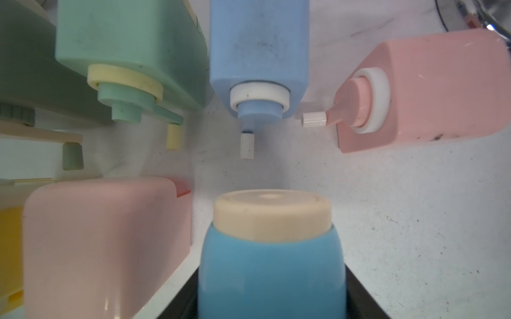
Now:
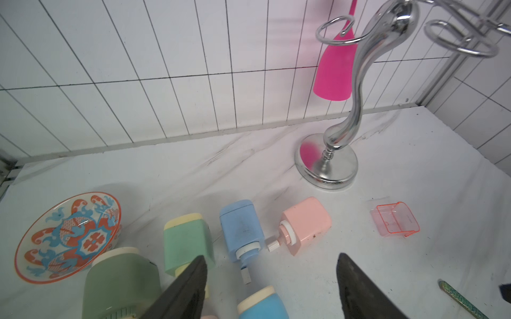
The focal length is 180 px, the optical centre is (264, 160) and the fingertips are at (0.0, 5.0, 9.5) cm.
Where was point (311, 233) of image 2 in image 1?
[431, 128]
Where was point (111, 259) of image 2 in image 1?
out of view
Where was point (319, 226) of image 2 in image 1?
[466, 119]
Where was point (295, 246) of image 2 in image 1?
[367, 138]
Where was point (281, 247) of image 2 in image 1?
[327, 128]
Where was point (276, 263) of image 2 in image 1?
[305, 149]
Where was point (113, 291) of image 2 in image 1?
out of view
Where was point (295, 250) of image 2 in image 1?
[359, 146]
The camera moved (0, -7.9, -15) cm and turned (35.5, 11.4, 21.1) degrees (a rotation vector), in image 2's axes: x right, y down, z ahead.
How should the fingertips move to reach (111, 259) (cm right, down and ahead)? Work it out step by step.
Match in image 1: out of view, so can't triangulate
Depth ~ 21.3 cm
Right of the camera ~ -18.3 cm
Down from the camera ~ 11.1 cm
From the fingertips = (right, down, depth) - fingertips = (-18.3, 11.1, 21.3) - (0.0, 5.0, 9.5) = (-18.3, 6.1, 11.8) cm
Is that point where the fingertips would close? no
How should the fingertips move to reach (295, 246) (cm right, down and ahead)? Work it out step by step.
Match in image 1: (367, 138)
Lens distortion: small
Without the rotation = (367, 138) rotated by (-35.5, -11.4, -21.1) degrees = (335, 221)
Parallax in x = 335 - 295 = 40 px
Pixels from centre = 335 - 264 = 71 px
Depth = (focal length * move right - pixels from centre * move ahead) / parallax = (180 * 0 - 71 * (-15)) / 40 = (0 - (-1065)) / 40 = 1065 / 40 = 26.6 cm
Right of the camera ~ 4.5 cm
Down from the camera ~ 12.0 cm
From the fingertips = (right, down, depth) - fingertips = (4.5, 12.0, 26.6) - (0.0, 5.0, 9.5) = (4.5, 7.0, 17.1) cm
Is that point where the fingertips would close? no
